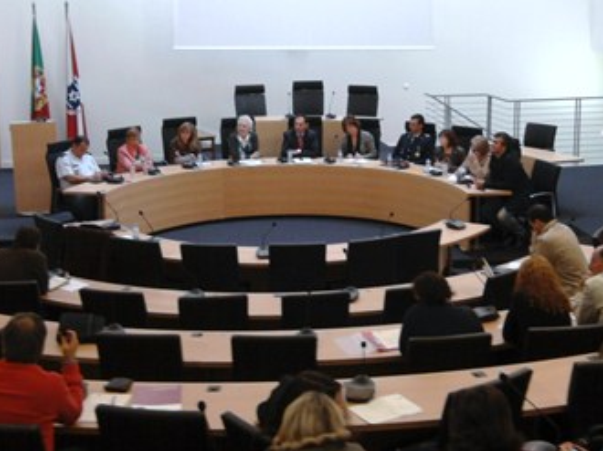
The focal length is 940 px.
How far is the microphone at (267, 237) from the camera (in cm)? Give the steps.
Edge pixels: (272, 220), (262, 259)
Actual span across the view ≈ 33.8 cm
Span in the image = √((272 - 262)² + (259 - 220)²) = 40 px
Distance from the camera = focal length × actual span / span in the image = 940 × 33.8 / 40 = 794.3 cm
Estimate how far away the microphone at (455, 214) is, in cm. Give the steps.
Edge pixels: (458, 202), (458, 230)
Actual span across the view ≈ 25.6 cm
Span in the image = 230 - 202 = 28 px
Distance from the camera = focal length × actual span / span in the image = 940 × 25.6 / 28 = 859.4 cm
